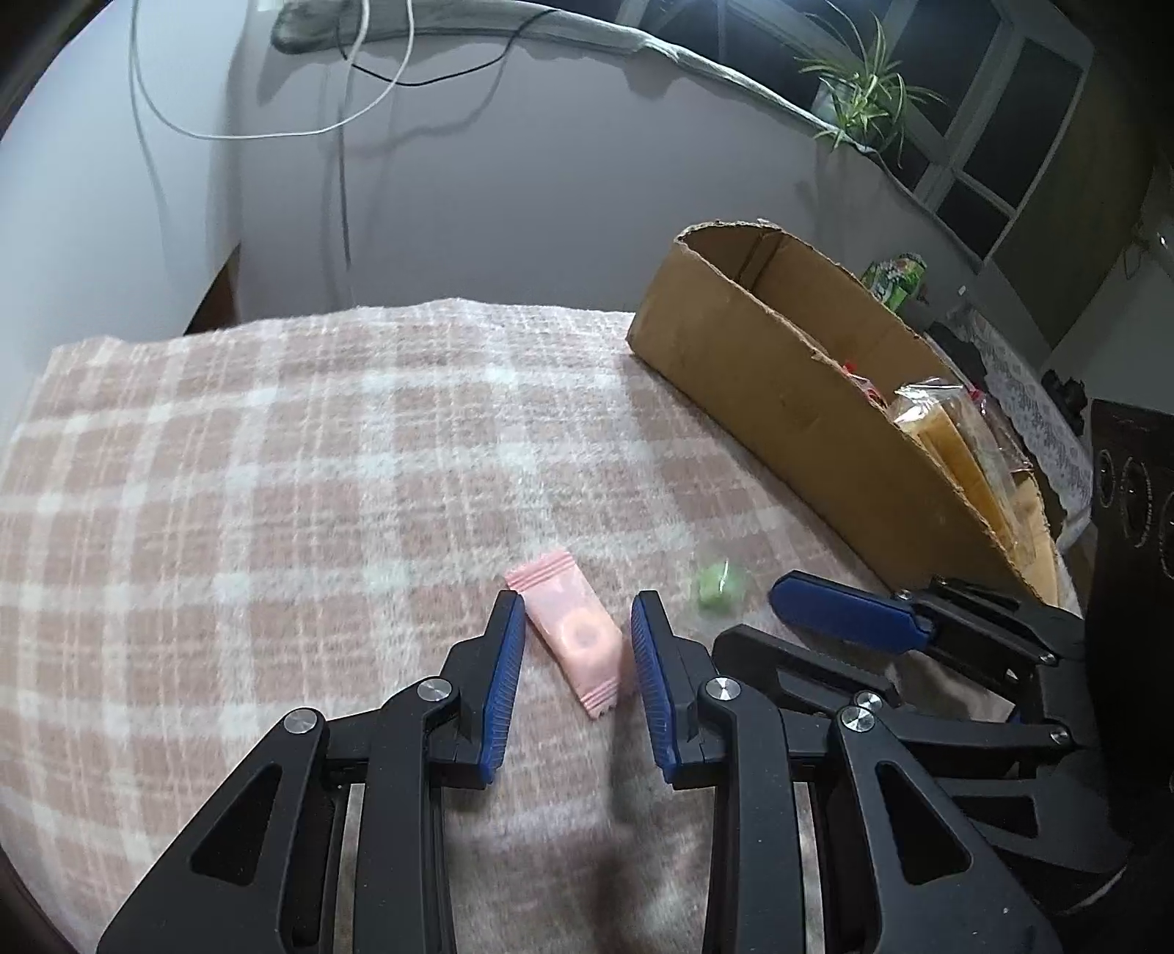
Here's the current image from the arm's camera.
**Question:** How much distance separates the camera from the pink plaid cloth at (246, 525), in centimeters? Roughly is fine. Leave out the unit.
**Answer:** 11

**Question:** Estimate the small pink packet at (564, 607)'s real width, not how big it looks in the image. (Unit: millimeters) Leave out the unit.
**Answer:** 19

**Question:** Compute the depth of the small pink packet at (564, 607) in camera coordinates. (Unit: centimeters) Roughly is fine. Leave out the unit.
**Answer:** 12

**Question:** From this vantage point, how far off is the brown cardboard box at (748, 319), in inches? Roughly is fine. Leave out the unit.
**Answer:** 6

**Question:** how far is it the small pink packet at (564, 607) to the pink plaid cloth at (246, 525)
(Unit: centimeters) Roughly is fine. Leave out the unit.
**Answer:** 10

